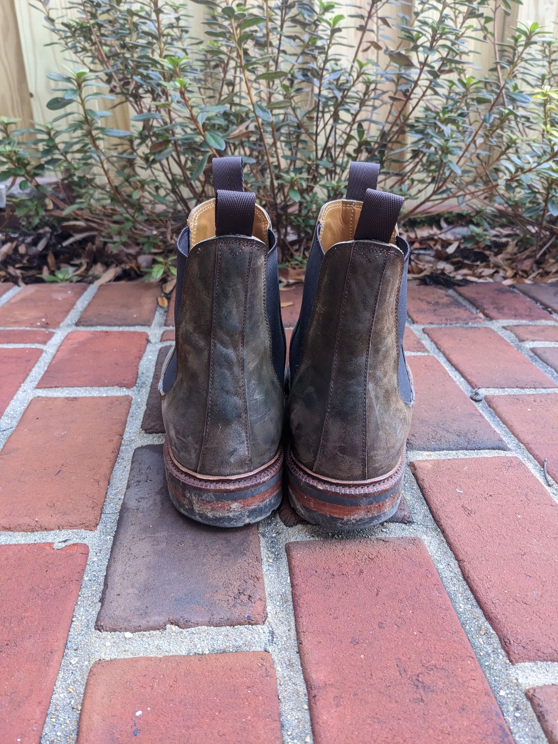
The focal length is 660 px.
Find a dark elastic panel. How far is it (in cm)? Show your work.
Pixel: (178, 300)
Endpoints: (164, 392), (187, 227)
Apparent span = sqrt((187 - 164)^2 + (392 - 227)^2) = 167 px
Real span: about 11.8 cm
Distance = focal length * real span / apparent span = 660 * 11.8 / 167 = 46.6 cm
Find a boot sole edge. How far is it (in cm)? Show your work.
Pixel: (225, 494)
Endpoints: (169, 493), (282, 494)
Apparent span = sqrt((282 - 169)^2 + (494 - 493)^2) = 113 px
Real span: about 7.9 cm
Distance = focal length * real span / apparent span = 660 * 7.9 / 113 = 46.1 cm
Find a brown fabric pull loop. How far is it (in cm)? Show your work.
Pixel: (378, 215)
Endpoints: (368, 240), (388, 192)
Apparent span = sqrt((388 - 368)^2 + (240 - 192)^2) = 52 px
Real span: about 3.1 cm
Distance = focal length * real span / apparent span = 660 * 3.1 / 52 = 39.3 cm
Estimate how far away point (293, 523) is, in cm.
48.8
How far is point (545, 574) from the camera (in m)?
0.44
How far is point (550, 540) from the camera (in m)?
0.47
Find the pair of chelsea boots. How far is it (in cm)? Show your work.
Pixel: (317, 380)
Endpoints: (263, 517), (353, 163)
Apparent span = sqrt((353 - 263)^2 + (517 - 163)^2) = 365 px
Real span: about 25.0 cm
Distance = focal length * real span / apparent span = 660 * 25.0 / 365 = 45.2 cm
